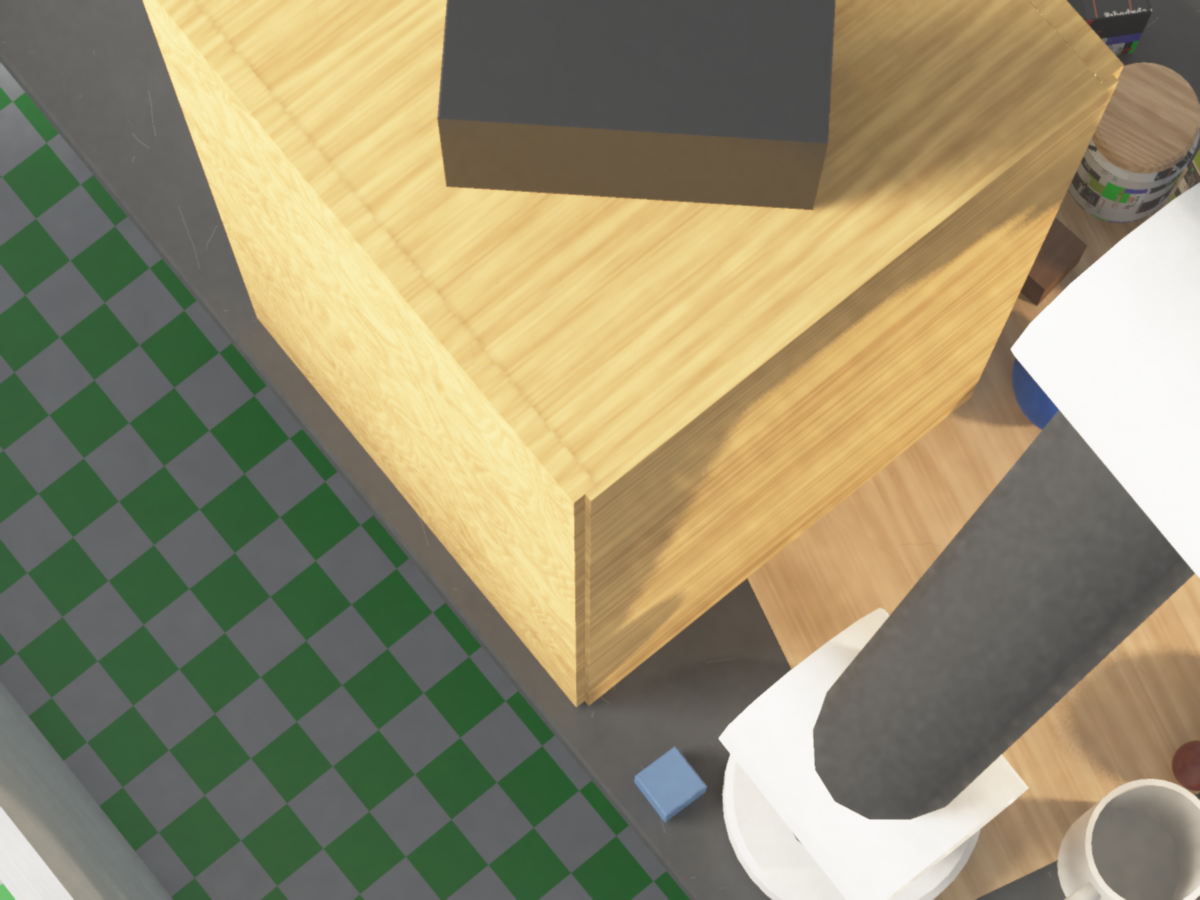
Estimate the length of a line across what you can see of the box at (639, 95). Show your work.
Physical span ~ 14.5 cm
Edge pixels: (440, 85), (829, 105)
Span in the image = sqrt((829 - 440)**2 + (105 - 85)**2) = 390 px
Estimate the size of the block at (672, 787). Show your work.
Physical span ~ 2.9 cm
Edge pixels: (653, 762), (686, 805)
Span in the image = sqrt((686 - 653)**2 + (805 - 762)**2) = 54 px
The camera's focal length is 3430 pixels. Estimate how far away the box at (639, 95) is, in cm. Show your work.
Depth = focal length * physical span / span in the image = 3430 * 14.5 / 390 = 127.5 cm
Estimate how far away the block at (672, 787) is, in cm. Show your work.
Depth = focal length * physical span / span in the image = 3430 * 2.9 / 54 = 184.2 cm
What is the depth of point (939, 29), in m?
1.370
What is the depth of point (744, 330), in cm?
134.3
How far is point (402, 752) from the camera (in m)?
2.595
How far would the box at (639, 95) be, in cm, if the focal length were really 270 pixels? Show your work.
Depth = focal length * physical span / span in the image = 270 * 14.5 / 390 = 10.0 cm
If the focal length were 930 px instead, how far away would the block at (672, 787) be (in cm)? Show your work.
Depth = focal length * physical span / span in the image = 930 * 2.9 / 54 = 49.9 cm
